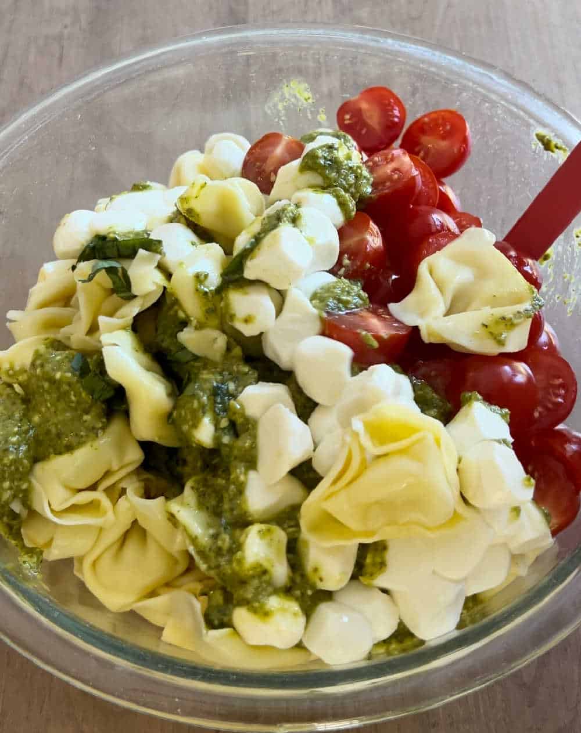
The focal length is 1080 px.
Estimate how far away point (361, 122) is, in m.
0.379
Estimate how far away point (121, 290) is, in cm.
30.6
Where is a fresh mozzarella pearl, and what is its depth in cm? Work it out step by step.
Pixel: (281, 443)
Edges: (273, 483), (287, 407)
Span in pixels = √((287 - 273)² + (483 - 407)²) = 77 px
Physical span ≈ 2.0 cm
Depth = focal length · physical span / span in pixels = 1080 · 2.0 / 77 = 28.1 cm
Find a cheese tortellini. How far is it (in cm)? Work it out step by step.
Pixel: (470, 298)
Edges: (416, 285), (533, 313)
Span in pixels = √((533 - 416)² + (313 - 285)²) = 120 px
Physical span ≈ 3.4 cm
Depth = focal length · physical span / span in pixels = 1080 · 3.4 / 120 = 30.6 cm
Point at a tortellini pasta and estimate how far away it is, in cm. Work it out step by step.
Pixel: (386, 480)
Edges: (309, 537), (447, 434)
Span in pixels = √((447 - 309)² + (537 - 434)²) = 172 px
Physical span ≈ 4.3 cm
Depth = focal length · physical span / span in pixels = 1080 · 4.3 / 172 = 27.0 cm
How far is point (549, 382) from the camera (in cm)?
30.9
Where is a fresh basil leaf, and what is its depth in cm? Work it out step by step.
Pixel: (119, 246)
Edges: (78, 255), (161, 240)
Span in pixels = √((161 - 78)² + (255 - 240)²) = 84 px
Physical span ≈ 2.4 cm
Depth = focal length · physical span / span in pixels = 1080 · 2.4 / 84 = 30.9 cm
